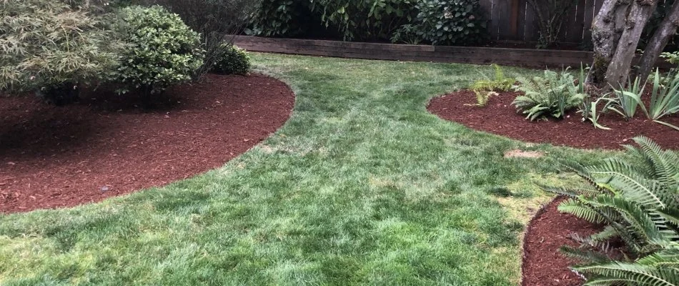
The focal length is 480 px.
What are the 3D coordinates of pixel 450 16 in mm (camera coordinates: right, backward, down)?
(2149, -9273, -2440)

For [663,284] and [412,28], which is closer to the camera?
[663,284]

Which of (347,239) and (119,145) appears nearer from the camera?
(347,239)

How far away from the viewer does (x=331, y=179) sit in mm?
3965

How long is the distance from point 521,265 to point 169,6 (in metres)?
5.84

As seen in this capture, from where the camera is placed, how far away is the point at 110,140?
470 centimetres

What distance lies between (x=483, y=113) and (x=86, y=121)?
4476 millimetres

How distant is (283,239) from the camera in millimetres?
3012

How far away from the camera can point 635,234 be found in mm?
2400

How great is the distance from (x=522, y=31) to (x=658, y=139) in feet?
18.4

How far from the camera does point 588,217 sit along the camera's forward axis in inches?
106

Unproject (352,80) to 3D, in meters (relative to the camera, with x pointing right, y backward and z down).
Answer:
(0.20, -7.79, -1.02)

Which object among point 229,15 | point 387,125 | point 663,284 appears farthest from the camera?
point 229,15

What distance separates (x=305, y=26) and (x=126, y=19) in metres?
6.50

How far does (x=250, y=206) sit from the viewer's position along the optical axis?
11.4 ft

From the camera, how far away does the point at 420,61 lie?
9555 mm

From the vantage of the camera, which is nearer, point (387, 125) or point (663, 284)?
point (663, 284)

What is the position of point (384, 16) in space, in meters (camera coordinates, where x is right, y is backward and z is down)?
(0.97, -10.41, -2.75)

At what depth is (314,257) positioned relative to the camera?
9.19ft

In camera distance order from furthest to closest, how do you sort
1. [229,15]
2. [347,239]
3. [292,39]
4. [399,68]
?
[292,39]
[399,68]
[229,15]
[347,239]

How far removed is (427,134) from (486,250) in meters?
2.35

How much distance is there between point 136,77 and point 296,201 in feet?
9.02

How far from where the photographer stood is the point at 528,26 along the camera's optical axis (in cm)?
952
